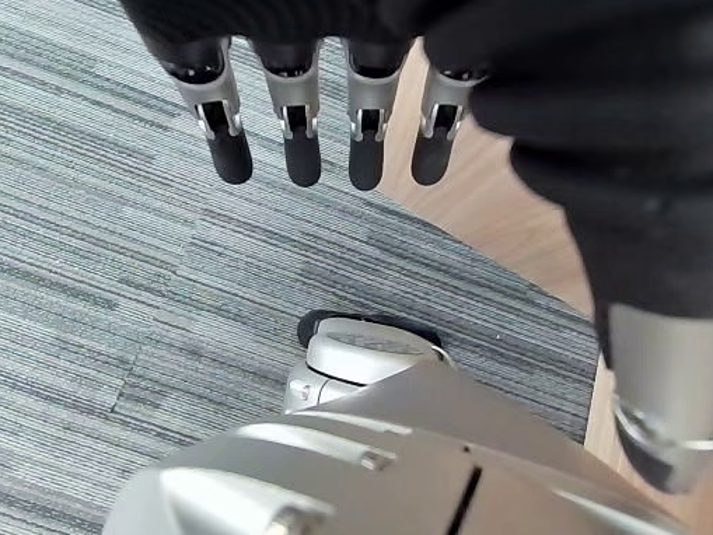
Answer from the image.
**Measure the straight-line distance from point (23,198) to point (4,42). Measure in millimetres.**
229 millimeters

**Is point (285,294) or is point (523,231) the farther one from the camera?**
Point (285,294)

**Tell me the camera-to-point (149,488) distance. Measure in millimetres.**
81 millimeters

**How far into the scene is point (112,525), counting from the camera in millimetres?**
86 millimeters

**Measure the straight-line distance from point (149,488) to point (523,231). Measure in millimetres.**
441 millimeters

